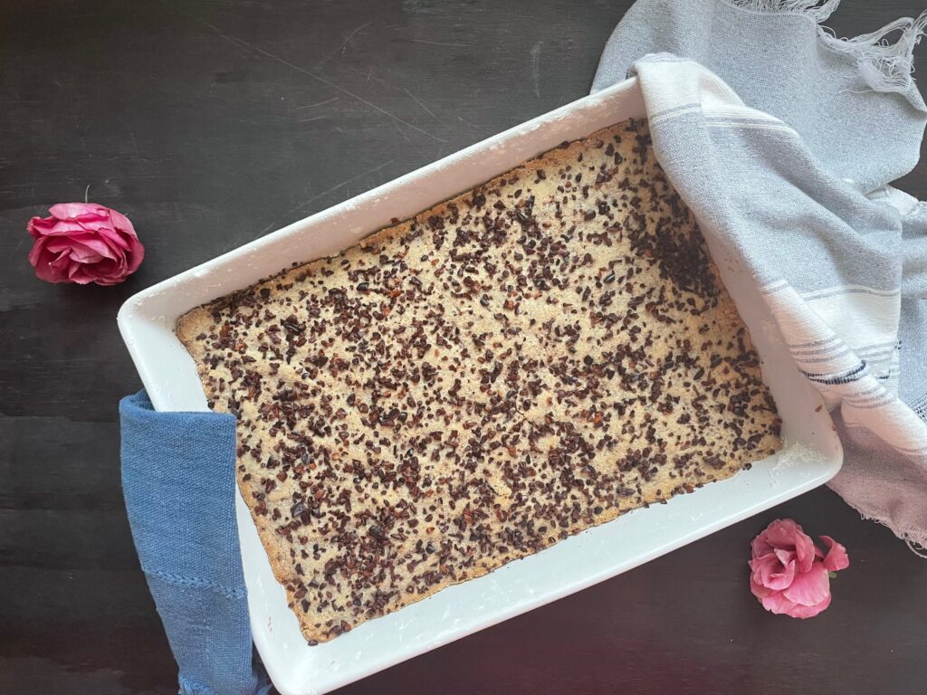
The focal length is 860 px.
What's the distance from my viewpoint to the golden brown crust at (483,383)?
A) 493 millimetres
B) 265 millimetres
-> A
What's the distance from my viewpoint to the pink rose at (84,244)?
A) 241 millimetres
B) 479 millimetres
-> B
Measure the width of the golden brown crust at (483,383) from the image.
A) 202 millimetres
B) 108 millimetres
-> A
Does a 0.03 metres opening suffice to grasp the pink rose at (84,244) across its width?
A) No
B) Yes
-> A
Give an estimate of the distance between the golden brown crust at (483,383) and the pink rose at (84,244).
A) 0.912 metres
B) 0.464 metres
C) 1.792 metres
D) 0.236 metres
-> D
